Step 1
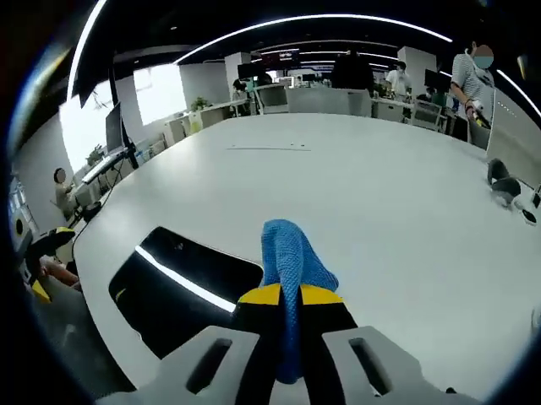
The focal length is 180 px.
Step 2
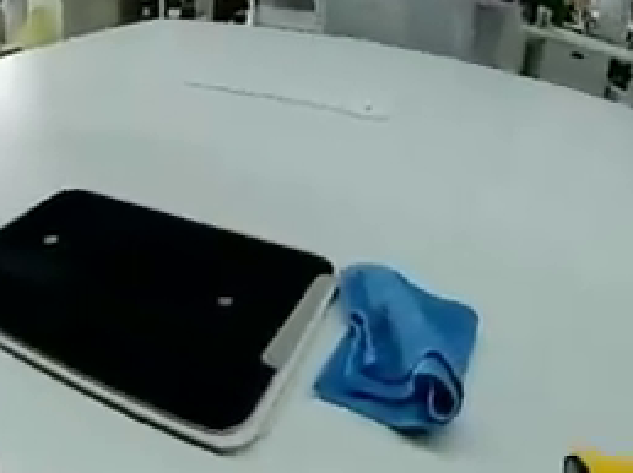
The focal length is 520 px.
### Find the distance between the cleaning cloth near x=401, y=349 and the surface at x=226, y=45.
0.90 m

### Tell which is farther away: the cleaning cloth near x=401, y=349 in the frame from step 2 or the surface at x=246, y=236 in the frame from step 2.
the surface at x=246, y=236 in the frame from step 2

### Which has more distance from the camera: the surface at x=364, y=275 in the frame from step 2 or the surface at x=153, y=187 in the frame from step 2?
the surface at x=153, y=187 in the frame from step 2

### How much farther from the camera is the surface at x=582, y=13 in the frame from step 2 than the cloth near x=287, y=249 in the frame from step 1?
3.22 m

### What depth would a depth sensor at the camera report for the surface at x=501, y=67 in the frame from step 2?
1.65 m

